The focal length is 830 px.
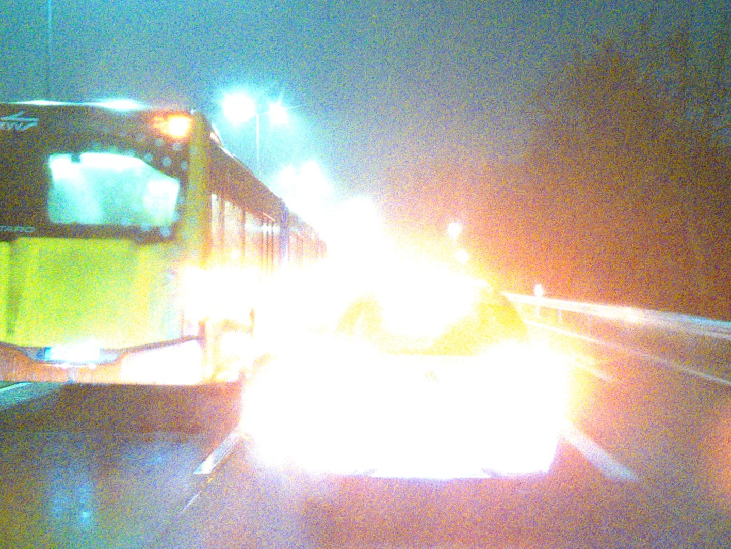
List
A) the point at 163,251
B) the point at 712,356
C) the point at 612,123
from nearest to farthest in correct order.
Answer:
the point at 163,251, the point at 712,356, the point at 612,123

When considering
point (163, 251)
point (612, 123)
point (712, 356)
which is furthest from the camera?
point (612, 123)

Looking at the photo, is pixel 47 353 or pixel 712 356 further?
pixel 712 356

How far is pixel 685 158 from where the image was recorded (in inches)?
1078

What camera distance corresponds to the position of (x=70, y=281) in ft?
26.7

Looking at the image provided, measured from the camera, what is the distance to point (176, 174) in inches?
323

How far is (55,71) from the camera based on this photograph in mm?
17151

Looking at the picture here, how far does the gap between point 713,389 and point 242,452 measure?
23.8 ft

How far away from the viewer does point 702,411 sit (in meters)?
9.52

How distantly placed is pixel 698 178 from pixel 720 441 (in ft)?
68.6

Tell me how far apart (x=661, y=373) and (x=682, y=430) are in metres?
5.45

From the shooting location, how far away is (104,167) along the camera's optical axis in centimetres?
814

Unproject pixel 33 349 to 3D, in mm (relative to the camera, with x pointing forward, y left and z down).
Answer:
(8177, 3182, 690)

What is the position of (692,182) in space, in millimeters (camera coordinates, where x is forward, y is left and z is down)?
(26776, -10691, -2881)

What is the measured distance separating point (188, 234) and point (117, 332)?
1.13 m

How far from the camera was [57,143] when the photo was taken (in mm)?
8173

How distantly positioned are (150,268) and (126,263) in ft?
0.75

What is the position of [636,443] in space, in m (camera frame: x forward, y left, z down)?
(7.67, -2.53, 1.51)

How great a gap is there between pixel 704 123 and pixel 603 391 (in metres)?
17.9

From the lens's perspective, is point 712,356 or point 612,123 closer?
point 712,356

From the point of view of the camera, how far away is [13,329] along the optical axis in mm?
8116

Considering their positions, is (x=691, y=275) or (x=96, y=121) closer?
(x=96, y=121)

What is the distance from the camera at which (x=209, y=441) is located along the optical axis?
775 cm
